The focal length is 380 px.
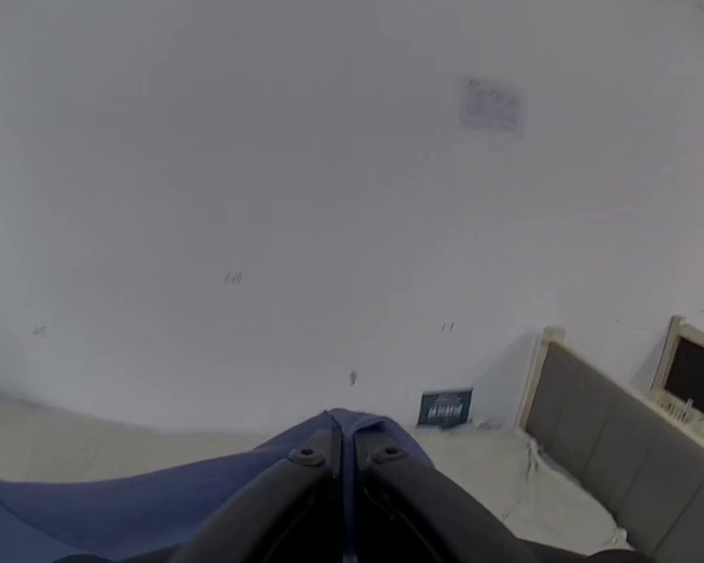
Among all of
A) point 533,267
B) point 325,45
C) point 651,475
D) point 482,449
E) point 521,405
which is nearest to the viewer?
point 651,475

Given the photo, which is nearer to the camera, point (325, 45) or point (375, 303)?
point (325, 45)

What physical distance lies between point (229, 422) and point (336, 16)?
1.168 meters

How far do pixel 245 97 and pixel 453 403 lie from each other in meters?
1.076

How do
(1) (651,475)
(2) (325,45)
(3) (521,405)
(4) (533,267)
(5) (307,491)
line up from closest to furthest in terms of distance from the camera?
(5) (307,491) < (1) (651,475) < (2) (325,45) < (4) (533,267) < (3) (521,405)

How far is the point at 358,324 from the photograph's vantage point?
102.7cm

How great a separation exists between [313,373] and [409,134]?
27.58 inches

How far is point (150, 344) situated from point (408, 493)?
105.0 cm

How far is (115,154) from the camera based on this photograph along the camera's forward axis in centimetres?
81.4

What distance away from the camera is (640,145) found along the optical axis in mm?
1023

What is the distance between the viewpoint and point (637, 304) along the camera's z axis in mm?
1191

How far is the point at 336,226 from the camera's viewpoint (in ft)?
3.124

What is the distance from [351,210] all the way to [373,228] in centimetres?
7.5

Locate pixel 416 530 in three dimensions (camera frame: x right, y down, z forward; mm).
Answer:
(13, 50, 65)

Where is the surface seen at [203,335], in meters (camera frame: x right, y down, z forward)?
(-0.400, 0.148, 0.964)

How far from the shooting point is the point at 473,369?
112.5cm

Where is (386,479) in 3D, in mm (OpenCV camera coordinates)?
(8, 45, 78)

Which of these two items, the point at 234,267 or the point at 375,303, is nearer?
the point at 234,267

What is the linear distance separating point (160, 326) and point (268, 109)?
636 millimetres

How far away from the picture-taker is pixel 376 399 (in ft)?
3.587

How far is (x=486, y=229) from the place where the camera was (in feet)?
3.336

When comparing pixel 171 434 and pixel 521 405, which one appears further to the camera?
pixel 521 405

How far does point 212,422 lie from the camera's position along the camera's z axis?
1027mm
